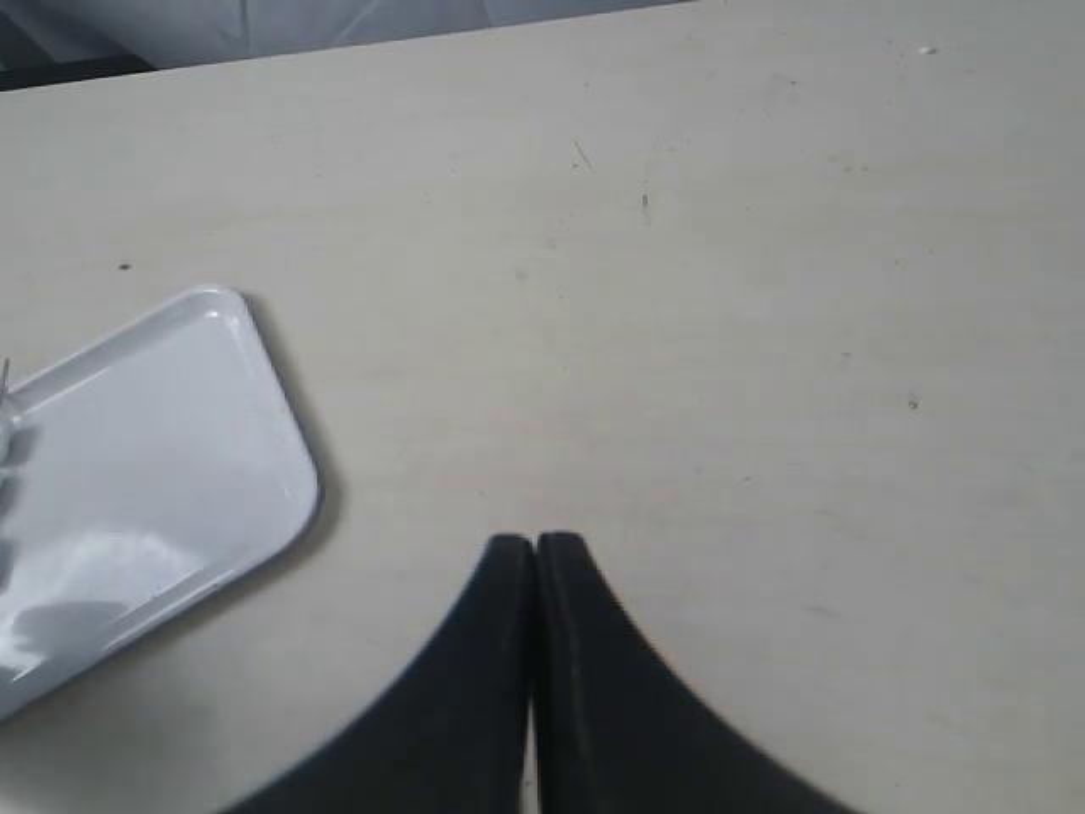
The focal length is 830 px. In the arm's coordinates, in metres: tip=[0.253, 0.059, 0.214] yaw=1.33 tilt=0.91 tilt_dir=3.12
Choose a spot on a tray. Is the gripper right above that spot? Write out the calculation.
Tray: at (160, 467)
Where the gripper would land: (692, 763)
Offset right in the picture ≈ -0.273 m
Offset up in the picture ≈ 0.149 m
Picture right, in the arm's axes = (cos(yaw), sin(yaw)) = (cos(1.33), sin(1.33)) = (0.238, 0.971)
Picture up, in the arm's axes = (-sin(yaw), cos(yaw)) = (-0.971, 0.238)
Move = offset right × picture right + offset up × picture up = -0.273 × (0.238, 0.971) + 0.149 × (-0.971, 0.238) = (-0.210, -0.230) m
New position = tip + move = (0.253, 0.059) + (-0.210, -0.230) = (0.043, -0.171) m
Length of the move = √((-0.210)² + (-0.230)²) = 0.311 m
Lined up (within 0.02 m)? 0.311 ≥ 0.02, so no
